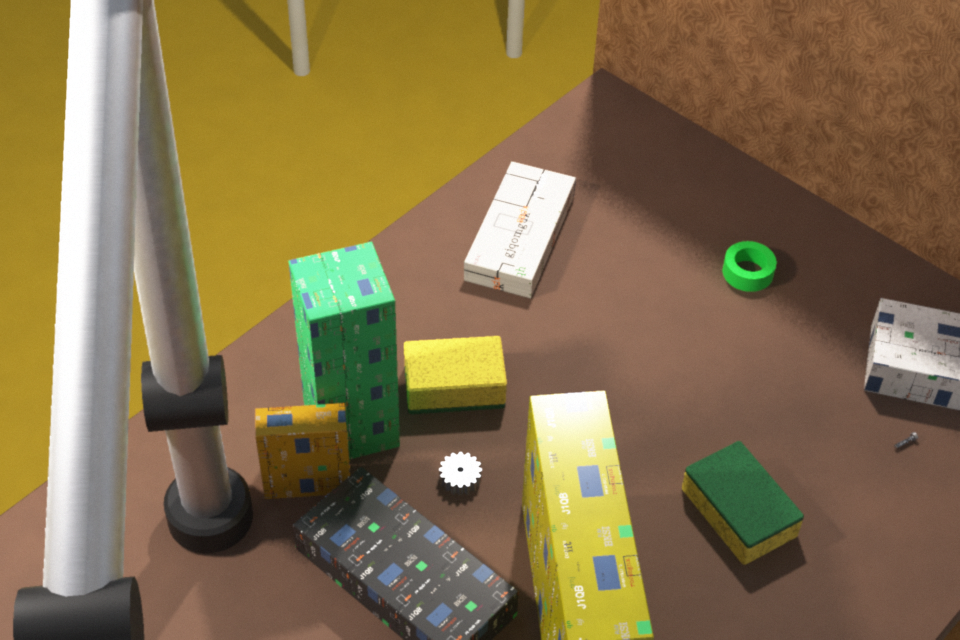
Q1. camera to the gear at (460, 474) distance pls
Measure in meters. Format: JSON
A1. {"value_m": 1.37}

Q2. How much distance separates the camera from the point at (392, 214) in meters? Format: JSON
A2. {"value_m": 2.53}

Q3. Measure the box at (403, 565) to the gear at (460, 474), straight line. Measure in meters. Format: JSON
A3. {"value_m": 0.12}

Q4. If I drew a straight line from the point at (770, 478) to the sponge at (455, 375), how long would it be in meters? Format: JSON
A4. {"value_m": 0.29}

